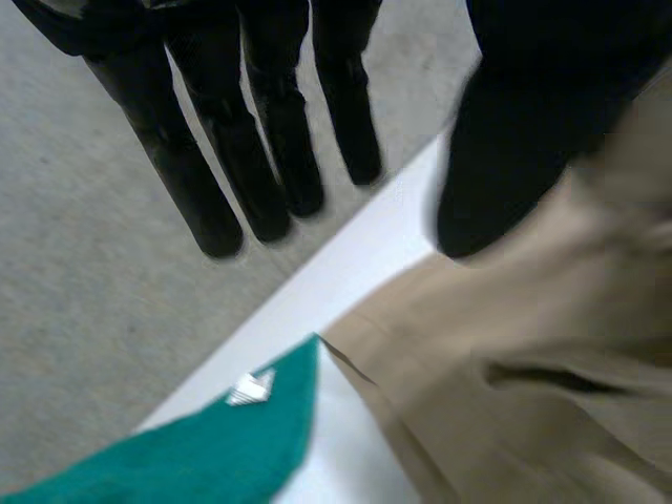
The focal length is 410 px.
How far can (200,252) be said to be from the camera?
22.30 inches

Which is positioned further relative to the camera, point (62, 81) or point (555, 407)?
point (62, 81)

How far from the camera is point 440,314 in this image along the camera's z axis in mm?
296

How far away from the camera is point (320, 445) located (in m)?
0.27

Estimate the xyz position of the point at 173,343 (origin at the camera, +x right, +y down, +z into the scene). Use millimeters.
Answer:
(-221, 120, 557)

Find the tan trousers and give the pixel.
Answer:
[526,358]

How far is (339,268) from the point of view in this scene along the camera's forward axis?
1.672 feet

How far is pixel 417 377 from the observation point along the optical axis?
0.26 m

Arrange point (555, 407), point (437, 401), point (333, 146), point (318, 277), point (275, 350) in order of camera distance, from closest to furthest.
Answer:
point (555, 407) < point (437, 401) < point (275, 350) < point (318, 277) < point (333, 146)

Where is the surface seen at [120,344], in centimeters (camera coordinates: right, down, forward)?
(-28.0, 11.6, 53.0)

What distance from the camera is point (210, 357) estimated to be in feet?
1.88

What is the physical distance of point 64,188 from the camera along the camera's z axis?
496 millimetres

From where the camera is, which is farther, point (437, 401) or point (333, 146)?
point (333, 146)

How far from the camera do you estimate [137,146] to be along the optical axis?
1.730ft

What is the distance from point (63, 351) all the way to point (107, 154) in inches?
9.83

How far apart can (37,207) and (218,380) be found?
0.30 metres

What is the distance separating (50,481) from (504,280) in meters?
0.40

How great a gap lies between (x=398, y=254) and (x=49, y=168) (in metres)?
0.42
